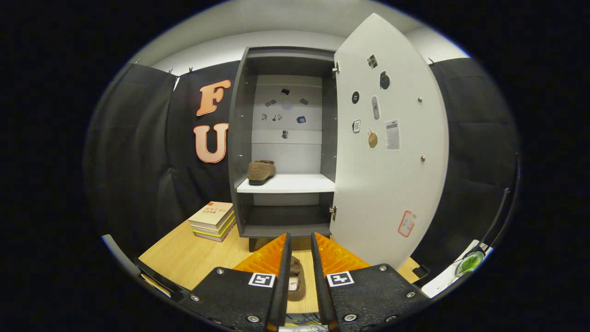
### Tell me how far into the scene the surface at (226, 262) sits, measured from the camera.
~0.25m

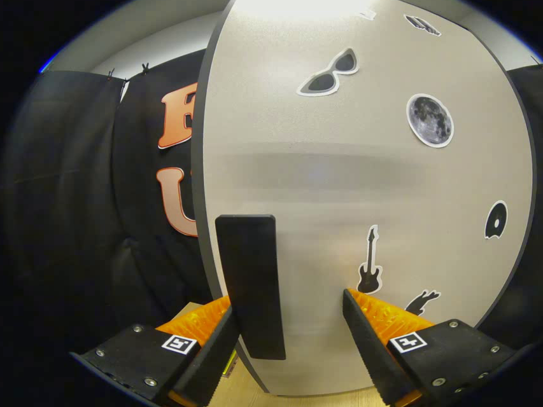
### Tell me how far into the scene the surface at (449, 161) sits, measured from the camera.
~0.12m

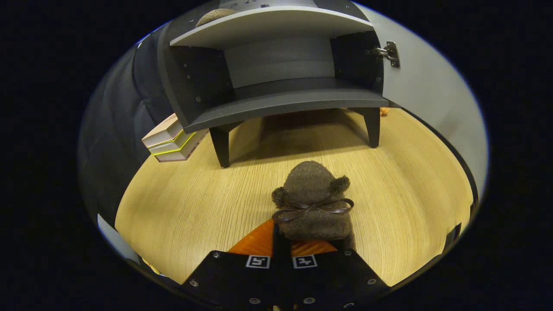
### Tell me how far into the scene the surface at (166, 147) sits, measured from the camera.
~0.19m

